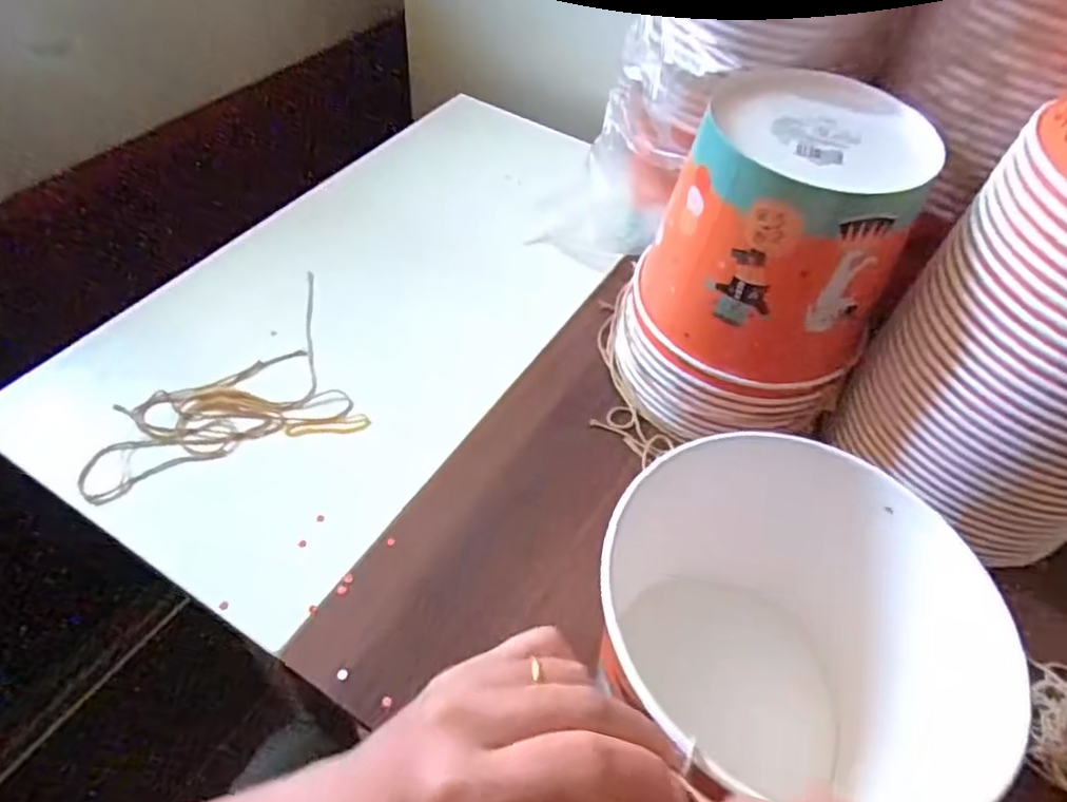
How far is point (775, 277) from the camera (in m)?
0.386
